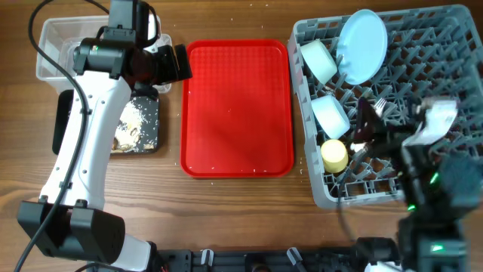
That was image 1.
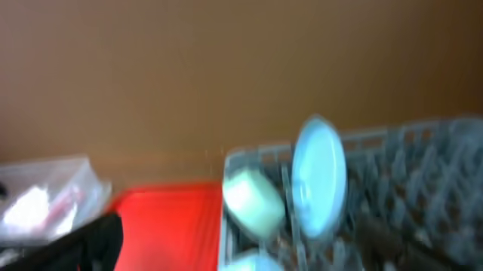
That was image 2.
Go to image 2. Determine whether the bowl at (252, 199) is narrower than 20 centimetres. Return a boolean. true
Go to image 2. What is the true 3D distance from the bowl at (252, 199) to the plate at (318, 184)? around 12.3 centimetres
